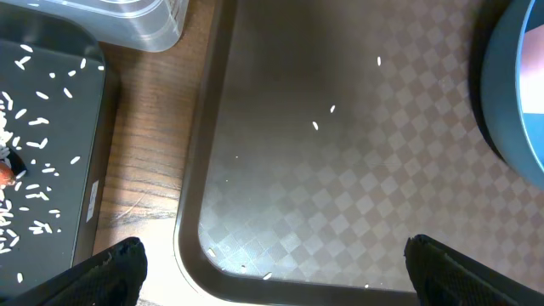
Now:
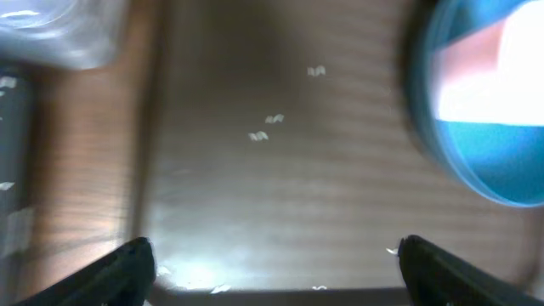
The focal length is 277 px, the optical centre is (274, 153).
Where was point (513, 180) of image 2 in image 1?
out of view
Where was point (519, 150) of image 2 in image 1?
out of view
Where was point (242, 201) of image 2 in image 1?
[292, 190]
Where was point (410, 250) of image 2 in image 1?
on the gripper
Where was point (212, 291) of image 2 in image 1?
[258, 275]
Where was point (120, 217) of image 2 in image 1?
[176, 196]
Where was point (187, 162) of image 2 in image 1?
[241, 148]
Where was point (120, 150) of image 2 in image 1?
[179, 131]
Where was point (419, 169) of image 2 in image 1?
[480, 170]
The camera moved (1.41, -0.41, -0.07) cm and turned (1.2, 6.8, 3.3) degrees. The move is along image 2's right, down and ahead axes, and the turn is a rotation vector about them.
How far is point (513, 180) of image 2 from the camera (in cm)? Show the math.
Match in image 1: out of view, so can't triangulate
Estimated depth ≈ 25.2 cm
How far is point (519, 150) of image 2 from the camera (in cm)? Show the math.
Match in image 1: out of view, so can't triangulate
Estimated depth ≈ 27.1 cm
